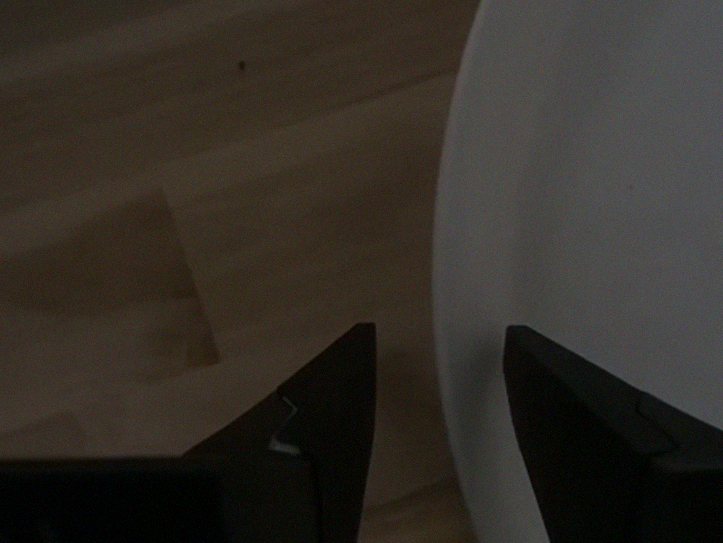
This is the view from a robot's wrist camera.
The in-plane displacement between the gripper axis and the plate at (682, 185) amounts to 0.06 m right and 0.03 m up.
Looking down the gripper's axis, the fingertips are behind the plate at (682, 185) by 0.02 m.
